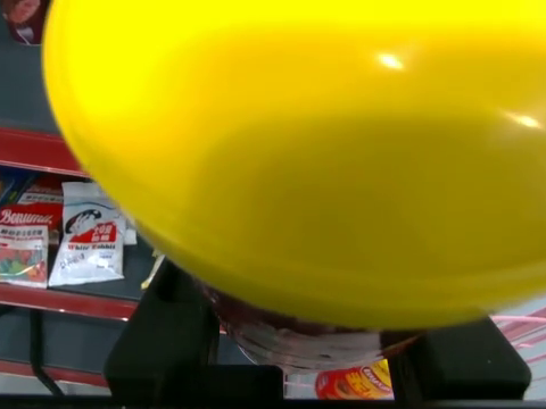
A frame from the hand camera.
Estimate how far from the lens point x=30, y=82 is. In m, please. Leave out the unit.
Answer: 0.428
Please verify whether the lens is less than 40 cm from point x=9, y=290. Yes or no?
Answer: No
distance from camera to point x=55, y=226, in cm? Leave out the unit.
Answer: 74.1
